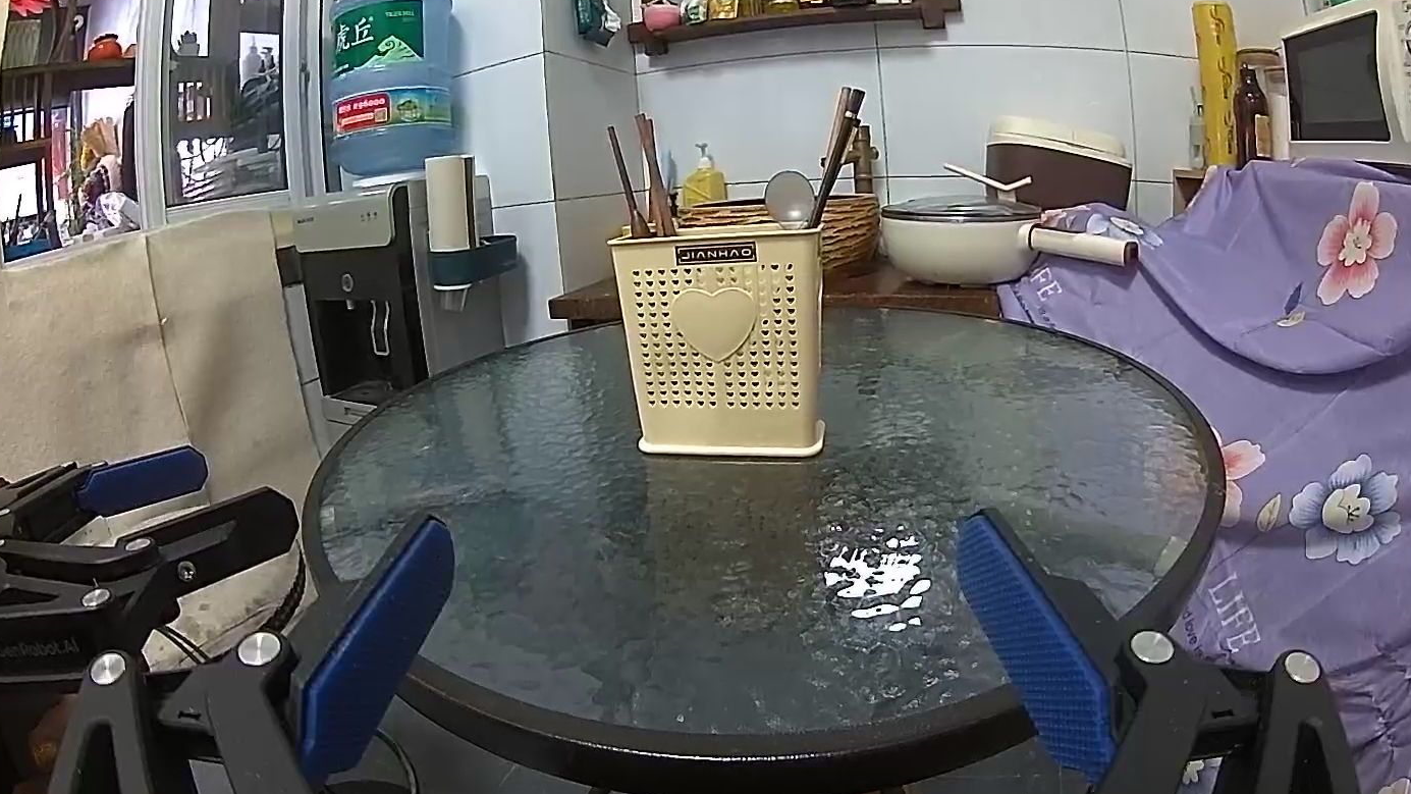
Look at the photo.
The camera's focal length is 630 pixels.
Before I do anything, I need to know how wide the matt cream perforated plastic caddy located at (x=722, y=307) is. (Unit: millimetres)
132 mm
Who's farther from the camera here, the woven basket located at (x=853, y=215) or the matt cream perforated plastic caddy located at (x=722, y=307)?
the woven basket
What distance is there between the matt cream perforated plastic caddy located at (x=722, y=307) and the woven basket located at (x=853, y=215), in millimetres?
710 mm
